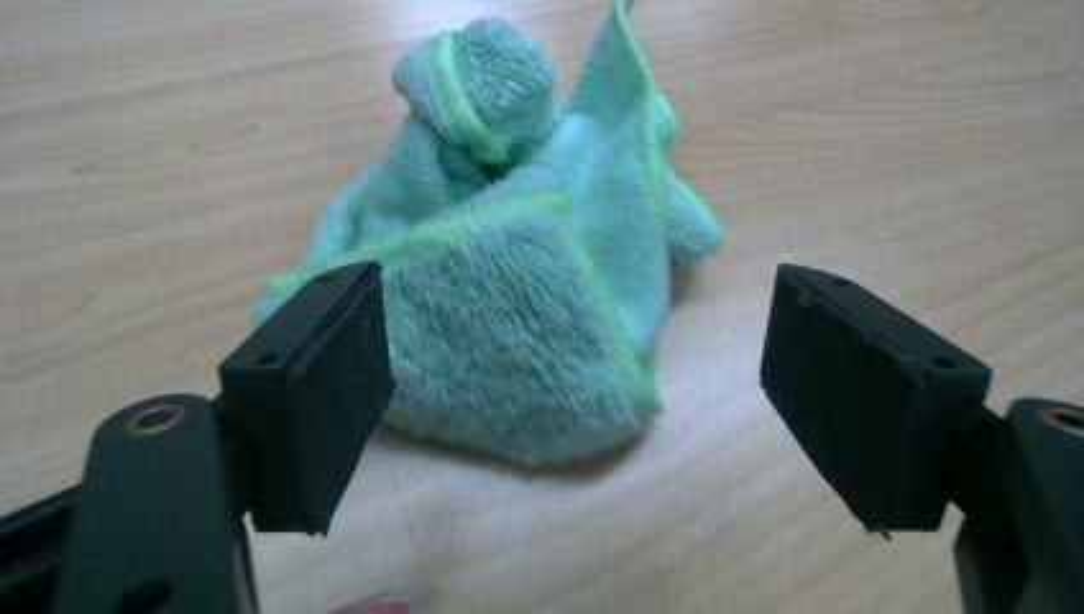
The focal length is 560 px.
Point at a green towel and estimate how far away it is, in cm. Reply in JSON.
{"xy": [525, 213], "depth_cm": 13.4}
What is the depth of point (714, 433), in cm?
16.7
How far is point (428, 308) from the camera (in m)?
0.134
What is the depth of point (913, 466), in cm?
7.3
